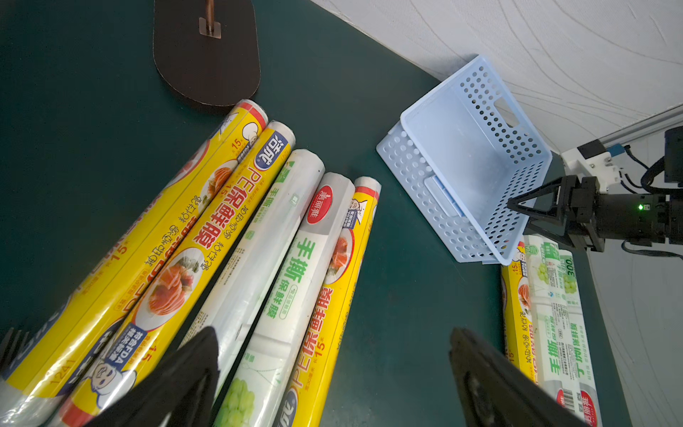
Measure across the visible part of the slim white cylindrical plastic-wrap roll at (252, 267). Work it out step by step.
Physical size ≈ 4.5 cm
Endpoints: (231, 257), (273, 278)
Size in pixels = √((273 − 231)² + (278 − 257)²) = 47 px
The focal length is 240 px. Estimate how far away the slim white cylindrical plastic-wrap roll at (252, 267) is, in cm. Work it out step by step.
Distance = focal length × physical size / size in pixels = 240 × 4.5 / 47 = 23.0 cm
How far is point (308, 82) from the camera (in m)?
0.39
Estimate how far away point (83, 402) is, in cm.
16.7
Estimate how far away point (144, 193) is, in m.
0.25
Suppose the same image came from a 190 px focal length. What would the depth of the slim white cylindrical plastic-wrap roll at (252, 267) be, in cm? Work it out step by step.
Distance = focal length × physical size / size in pixels = 190 × 4.5 / 47 = 18.2 cm
